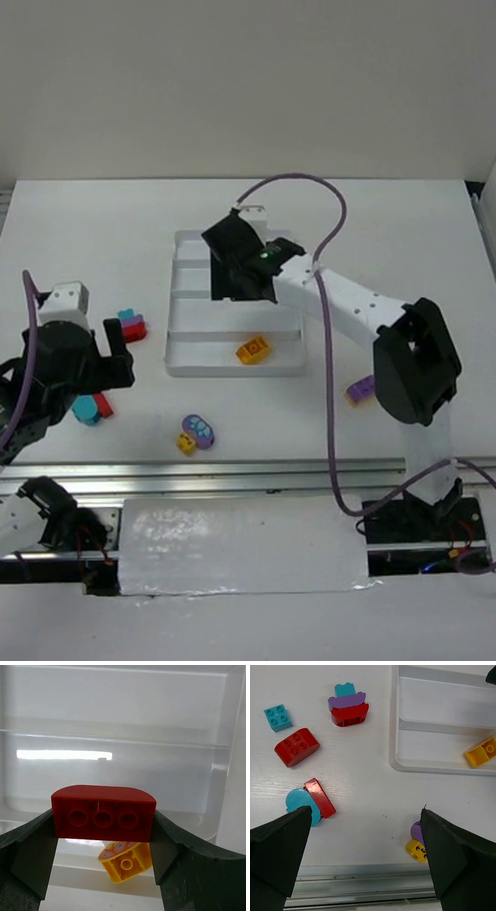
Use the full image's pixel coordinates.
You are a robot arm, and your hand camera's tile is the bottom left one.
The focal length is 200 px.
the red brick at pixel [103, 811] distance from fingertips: 2.9 cm
